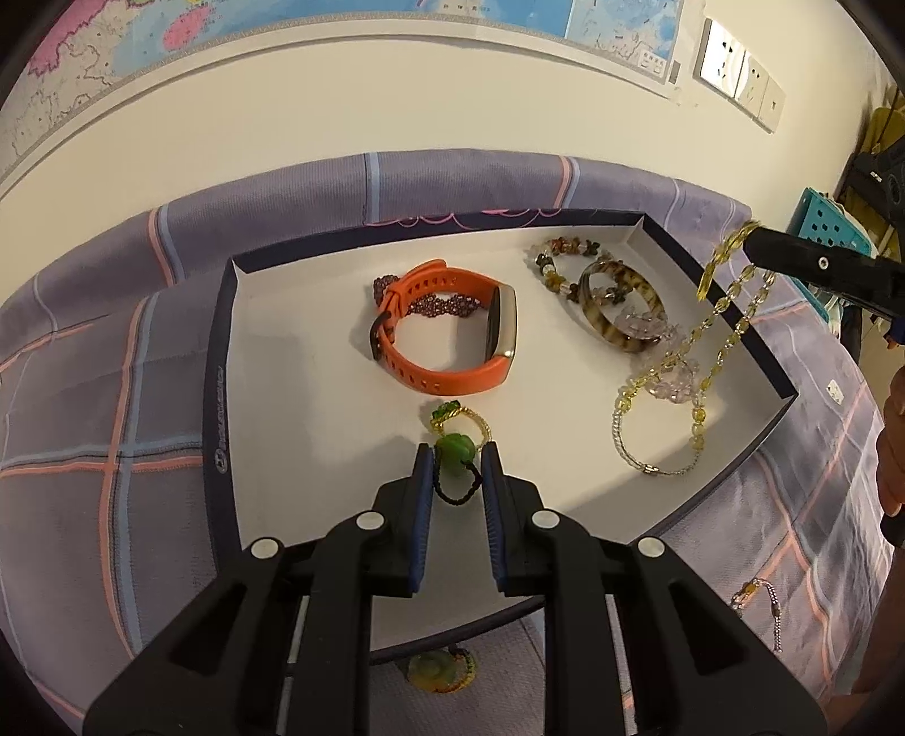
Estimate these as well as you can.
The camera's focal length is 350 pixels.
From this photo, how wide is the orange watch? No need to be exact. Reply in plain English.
I'd put it at 6 cm.

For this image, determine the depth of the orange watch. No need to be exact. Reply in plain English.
I'd say 17 cm.

